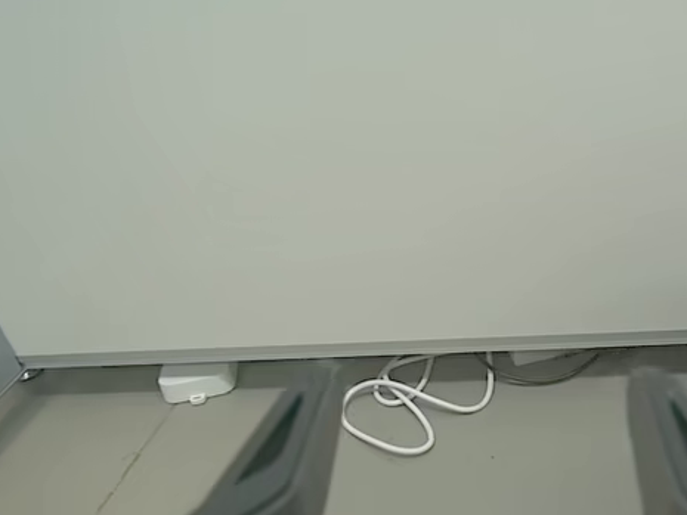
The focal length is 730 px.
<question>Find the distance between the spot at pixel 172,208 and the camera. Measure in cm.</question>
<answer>83.4 centimetres</answer>
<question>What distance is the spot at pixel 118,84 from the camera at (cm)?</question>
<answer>77.7 centimetres</answer>
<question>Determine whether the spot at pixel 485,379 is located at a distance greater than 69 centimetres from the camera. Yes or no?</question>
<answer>yes</answer>
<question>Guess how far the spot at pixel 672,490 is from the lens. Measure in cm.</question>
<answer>7.4 centimetres</answer>
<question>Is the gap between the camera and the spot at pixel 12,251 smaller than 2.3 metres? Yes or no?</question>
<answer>yes</answer>
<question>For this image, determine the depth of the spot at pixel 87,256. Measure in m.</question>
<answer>0.894 metres</answer>
